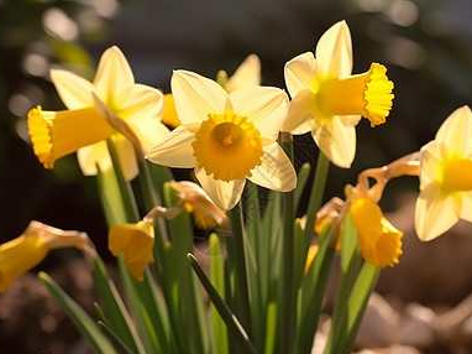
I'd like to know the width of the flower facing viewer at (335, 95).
Just about 0.069 m.
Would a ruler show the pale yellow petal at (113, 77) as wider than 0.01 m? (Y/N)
Y
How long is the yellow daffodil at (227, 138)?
It comes to about 0.076 m.
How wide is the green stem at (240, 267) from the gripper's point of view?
My estimate is 0.007 m.
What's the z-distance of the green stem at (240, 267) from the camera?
Depth: 0.540 m.
